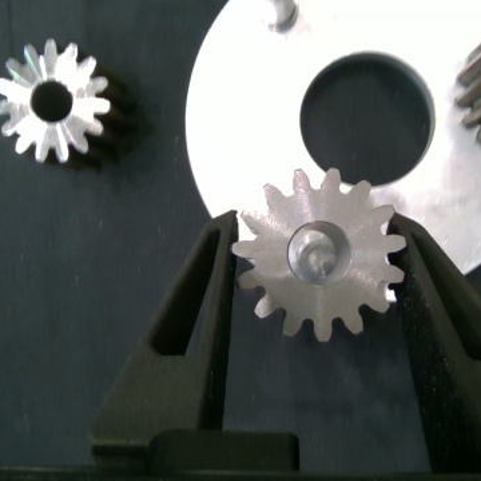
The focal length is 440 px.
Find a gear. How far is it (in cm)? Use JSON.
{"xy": [321, 247], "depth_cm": 10.6}
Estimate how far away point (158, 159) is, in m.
0.173
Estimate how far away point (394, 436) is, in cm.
17.6
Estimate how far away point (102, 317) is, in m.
0.177
